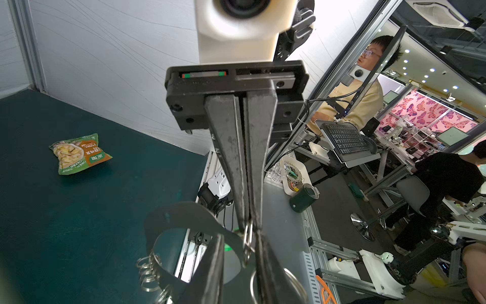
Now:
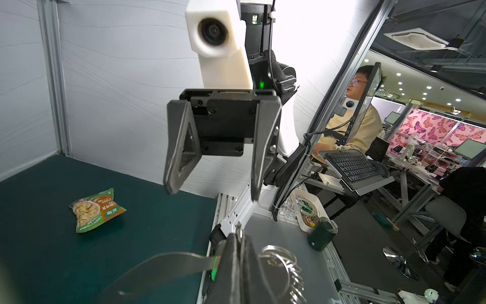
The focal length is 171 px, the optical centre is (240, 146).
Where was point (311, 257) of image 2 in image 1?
[291, 217]
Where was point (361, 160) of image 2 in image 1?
[355, 134]
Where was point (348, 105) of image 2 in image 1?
[356, 74]
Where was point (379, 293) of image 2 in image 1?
[343, 250]
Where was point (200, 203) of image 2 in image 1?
[189, 159]
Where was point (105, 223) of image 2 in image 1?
[90, 167]
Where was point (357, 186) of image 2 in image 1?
[347, 159]
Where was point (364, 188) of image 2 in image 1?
[352, 162]
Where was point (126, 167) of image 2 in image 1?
[111, 112]
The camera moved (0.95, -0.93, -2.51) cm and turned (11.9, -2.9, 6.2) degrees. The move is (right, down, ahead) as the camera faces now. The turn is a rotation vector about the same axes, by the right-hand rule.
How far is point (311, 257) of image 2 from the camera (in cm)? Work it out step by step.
Match in image 1: (291, 217)
Lens distortion: small, but non-square pixels can throw off triangulation
Depth by eye ≈ 71.4 cm
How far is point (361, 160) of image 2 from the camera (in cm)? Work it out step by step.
Match in image 1: (355, 134)
Lens distortion: small
Without the rotation = (355, 134) rotated by (-11.9, 2.9, -6.2) degrees = (368, 156)
Shift in x = 368 - 361 = 7 px, too small to triangulate
Depth by eye ≈ 75.5 cm
